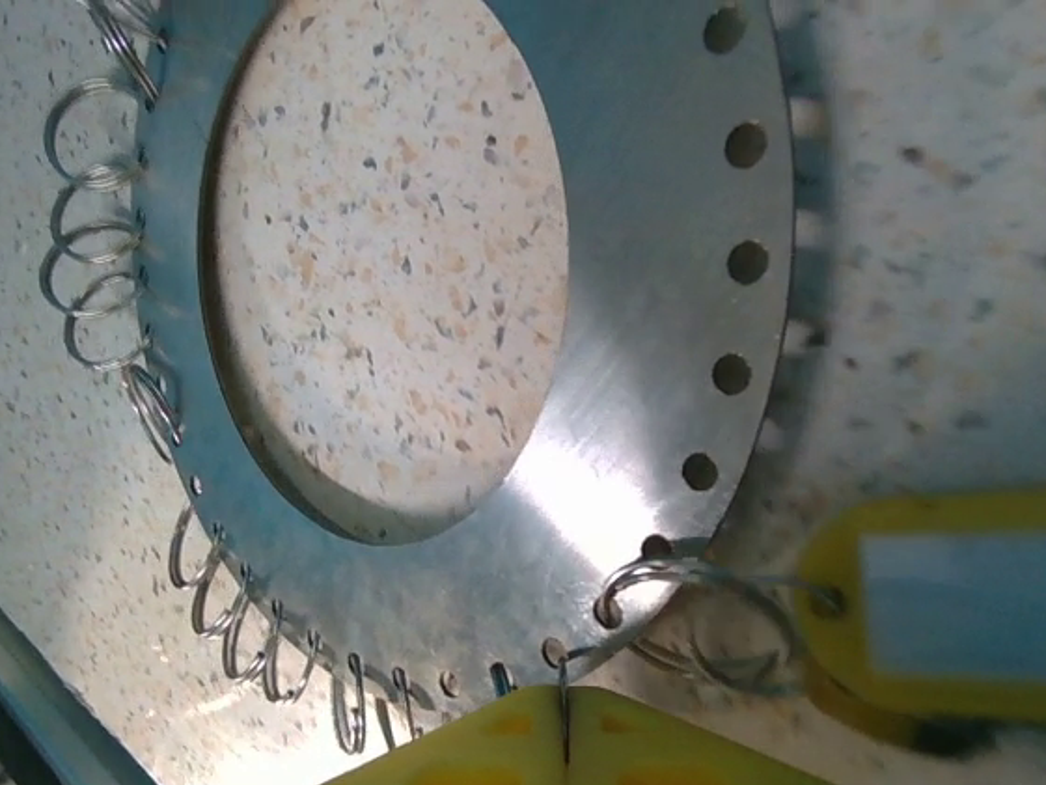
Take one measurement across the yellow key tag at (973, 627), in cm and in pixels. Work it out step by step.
Actual size ≈ 2.2 cm
Edge pixels: (973, 493), (973, 716)
Apparent size = 716 - 493 = 223 px
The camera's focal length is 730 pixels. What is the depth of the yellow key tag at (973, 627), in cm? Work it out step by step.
Depth = focal length · actual size / apparent size = 730 · 2.2 / 223 = 7.2 cm
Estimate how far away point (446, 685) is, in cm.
11.9
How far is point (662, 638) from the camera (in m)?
0.10
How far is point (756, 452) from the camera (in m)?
0.09
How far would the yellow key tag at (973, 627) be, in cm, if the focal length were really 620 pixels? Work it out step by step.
Depth = focal length · actual size / apparent size = 620 · 2.2 / 223 = 6.1 cm
